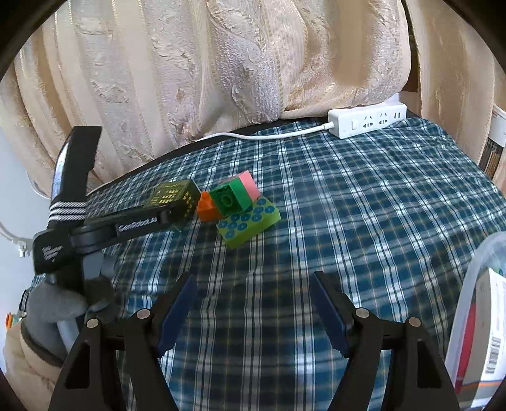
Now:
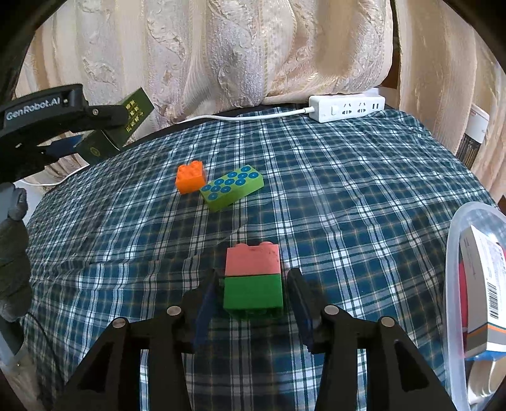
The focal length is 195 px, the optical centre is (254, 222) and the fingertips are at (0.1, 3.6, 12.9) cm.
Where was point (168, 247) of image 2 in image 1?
[188, 283]
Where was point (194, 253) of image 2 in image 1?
[212, 292]
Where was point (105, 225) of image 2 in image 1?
[127, 253]
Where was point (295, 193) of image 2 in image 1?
[312, 229]
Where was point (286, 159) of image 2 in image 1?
[305, 187]
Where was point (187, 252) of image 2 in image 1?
[205, 290]
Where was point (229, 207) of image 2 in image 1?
[246, 244]
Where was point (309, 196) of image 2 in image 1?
[327, 233]
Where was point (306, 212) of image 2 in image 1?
[323, 252]
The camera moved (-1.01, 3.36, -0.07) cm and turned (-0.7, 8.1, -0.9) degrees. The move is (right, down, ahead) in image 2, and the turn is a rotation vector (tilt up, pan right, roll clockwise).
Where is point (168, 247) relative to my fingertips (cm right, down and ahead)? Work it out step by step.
Same point in image 1: (188, 283)
Lens distortion: too large to triangulate
Depth ≈ 16.6 cm
Right of the camera ≈ -7.9 cm
Down from the camera ≈ 2.3 cm
From the fingertips = (right, down, depth) - fingertips = (-7.9, 2.3, 16.6) - (0.1, 3.6, 12.9) = (-8.0, -1.3, 3.7) cm
Is that point where the fingertips would close? no
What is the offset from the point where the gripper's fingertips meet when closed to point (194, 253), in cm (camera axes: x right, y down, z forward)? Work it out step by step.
Same point in image 1: (212, 292)
Lens distortion: too large to triangulate
Depth ≈ 15.8 cm
Right of the camera ≈ -5.1 cm
Down from the camera ≈ 2.6 cm
From the fingertips = (right, down, depth) - fingertips = (-5.1, 2.6, 15.8) - (0.1, 3.6, 12.9) = (-5.2, -1.0, 2.9) cm
Is that point where the fingertips would close? no
